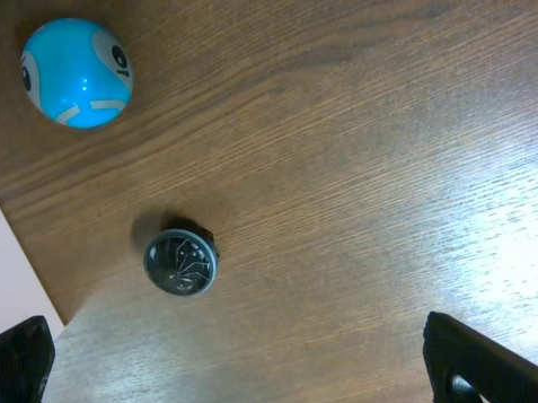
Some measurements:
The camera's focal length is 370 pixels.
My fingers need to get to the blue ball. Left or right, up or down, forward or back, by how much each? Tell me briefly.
Travel 8.0 cm to the left, 5.4 cm up and 12.9 cm forward.
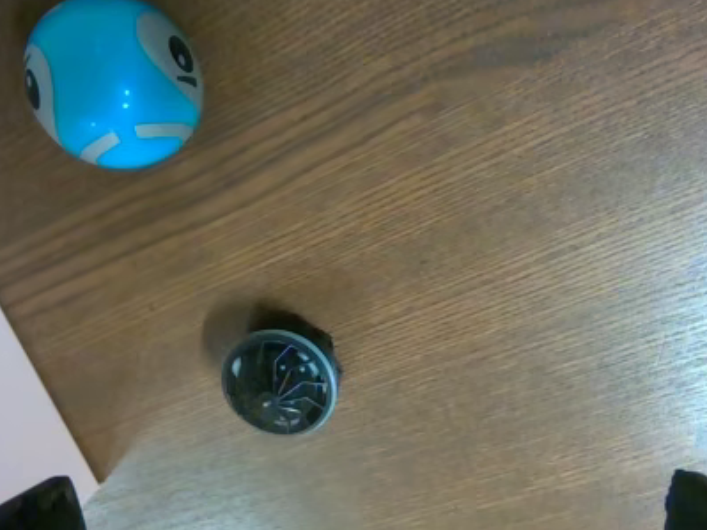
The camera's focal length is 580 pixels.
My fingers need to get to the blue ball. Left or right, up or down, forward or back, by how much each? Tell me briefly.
Travel 8.1 cm to the left, 6.1 cm up and 12.8 cm forward.
